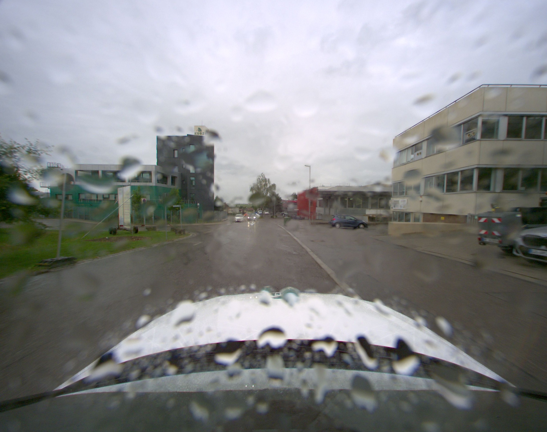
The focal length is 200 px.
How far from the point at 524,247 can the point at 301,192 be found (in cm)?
6533

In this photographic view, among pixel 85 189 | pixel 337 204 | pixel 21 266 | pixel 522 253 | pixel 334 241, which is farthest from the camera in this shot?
pixel 85 189

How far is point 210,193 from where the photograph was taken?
175ft

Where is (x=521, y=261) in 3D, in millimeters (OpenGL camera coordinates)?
(6993, -1333, -5867)

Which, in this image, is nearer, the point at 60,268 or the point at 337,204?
the point at 60,268

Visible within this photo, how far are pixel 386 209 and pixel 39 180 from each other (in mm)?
39011

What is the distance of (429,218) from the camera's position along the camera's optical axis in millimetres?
17430

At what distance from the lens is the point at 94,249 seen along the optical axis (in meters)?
9.23

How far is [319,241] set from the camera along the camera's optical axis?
11038mm

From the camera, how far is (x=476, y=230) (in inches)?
288

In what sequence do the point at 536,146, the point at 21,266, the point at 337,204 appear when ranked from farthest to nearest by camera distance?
1. the point at 337,204
2. the point at 536,146
3. the point at 21,266

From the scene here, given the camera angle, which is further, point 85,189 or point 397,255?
point 85,189

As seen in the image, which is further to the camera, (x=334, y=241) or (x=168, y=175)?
(x=168, y=175)

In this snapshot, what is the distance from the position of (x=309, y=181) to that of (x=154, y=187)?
32.5 metres

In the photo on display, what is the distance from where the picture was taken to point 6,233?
56.0 feet

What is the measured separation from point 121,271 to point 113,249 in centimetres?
446

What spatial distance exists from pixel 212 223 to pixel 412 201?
90.6 feet

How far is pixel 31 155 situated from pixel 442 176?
2534cm

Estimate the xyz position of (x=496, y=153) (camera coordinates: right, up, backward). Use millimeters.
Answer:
(13862, 3830, -12947)

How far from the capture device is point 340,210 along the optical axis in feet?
116

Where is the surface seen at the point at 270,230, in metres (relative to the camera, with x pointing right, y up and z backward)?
(-0.67, -1.45, -18.90)

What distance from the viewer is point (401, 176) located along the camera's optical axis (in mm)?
21323

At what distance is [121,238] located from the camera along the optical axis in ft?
45.0
